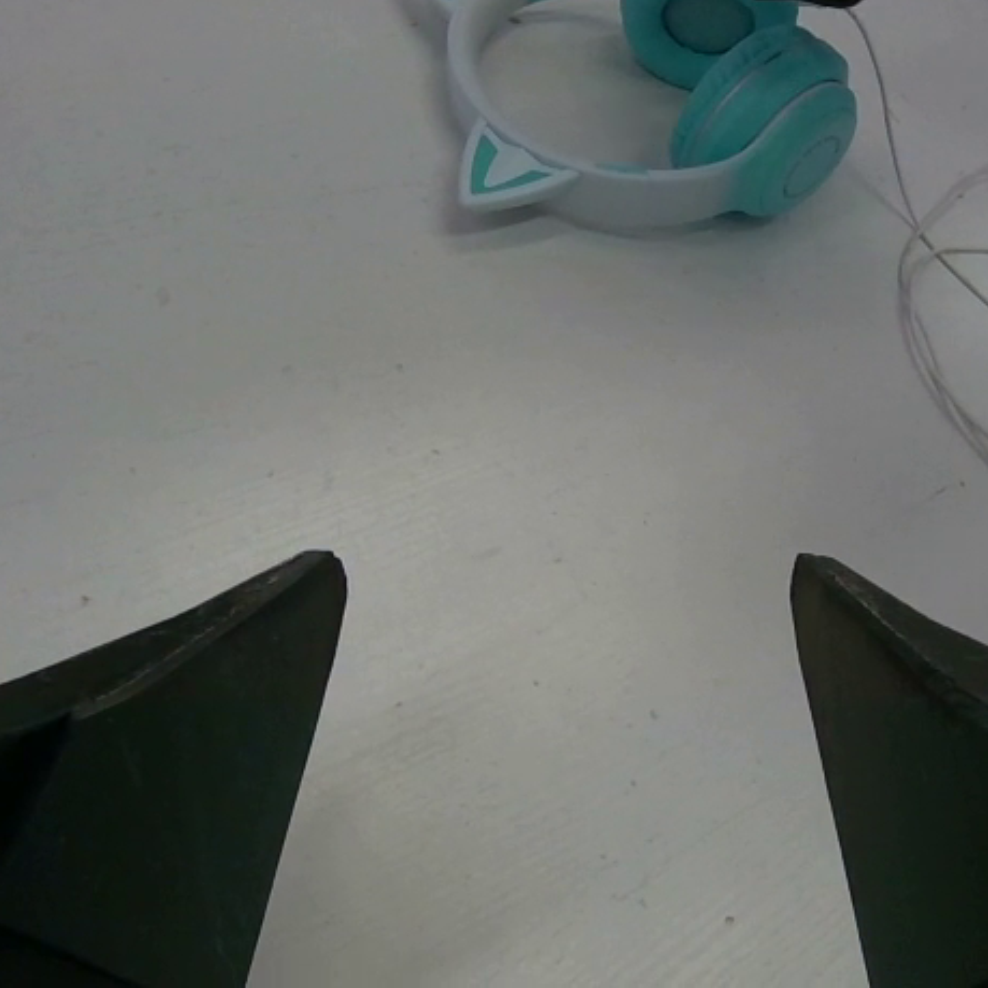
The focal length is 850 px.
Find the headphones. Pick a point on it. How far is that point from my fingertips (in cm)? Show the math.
Where the fingertips would meet: at (562, 574), depth ≈ 14.9 cm
Headphones: at (769, 117), depth ≈ 36.2 cm
Ahead = object depth - fingertip depth = 36.2 - 14.9 = 21.3 cm
Right of the fingertips ≈ 8.1 cm
Down from the fingertips ≈ -17.3 cm
Distance = √(ahead² + right² + down²) = √(21.3² + 8.1² + (-17.3)²) = 28.6 cm
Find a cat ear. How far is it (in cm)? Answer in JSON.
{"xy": [502, 175], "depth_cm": 35.4}
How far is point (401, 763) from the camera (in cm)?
25.6
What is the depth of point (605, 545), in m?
0.311
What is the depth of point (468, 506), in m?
0.303
